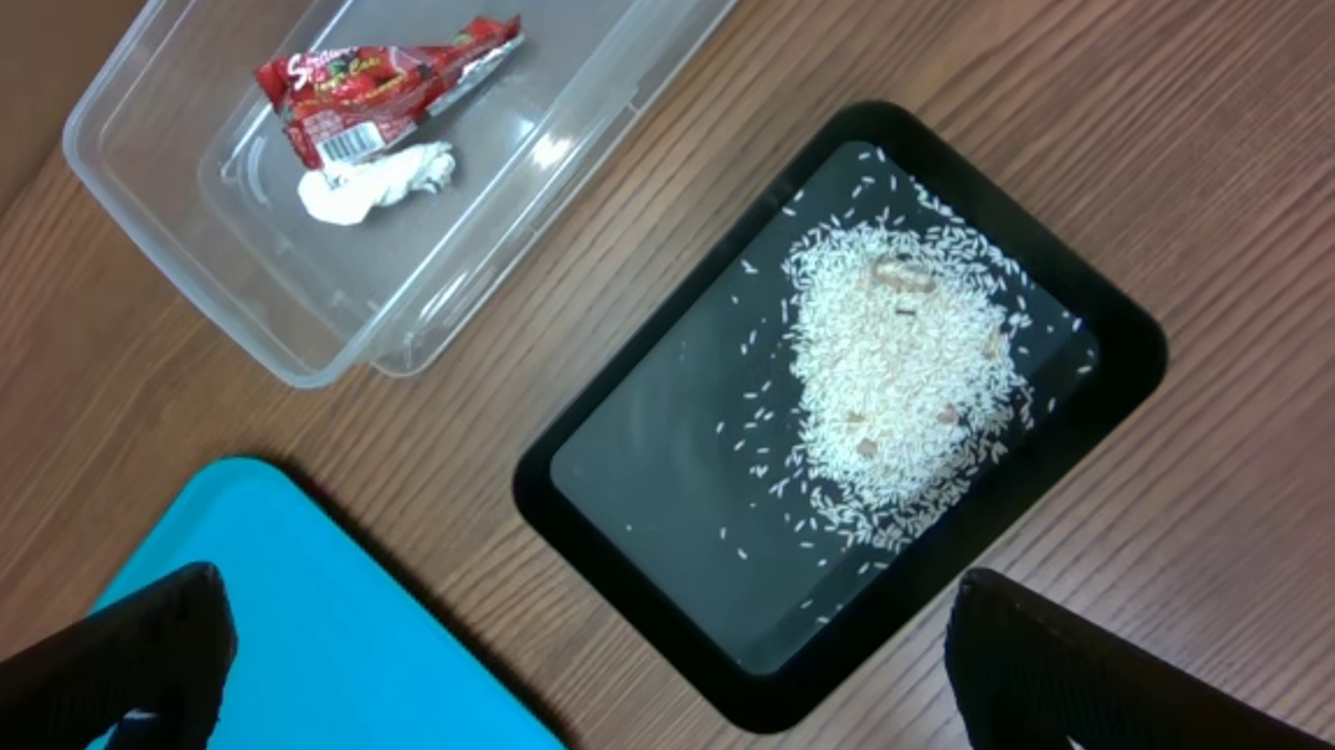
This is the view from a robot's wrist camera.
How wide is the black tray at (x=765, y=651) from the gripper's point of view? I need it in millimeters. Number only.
201
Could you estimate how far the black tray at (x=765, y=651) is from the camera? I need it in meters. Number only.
0.407
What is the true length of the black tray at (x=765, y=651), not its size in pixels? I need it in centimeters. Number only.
29.2
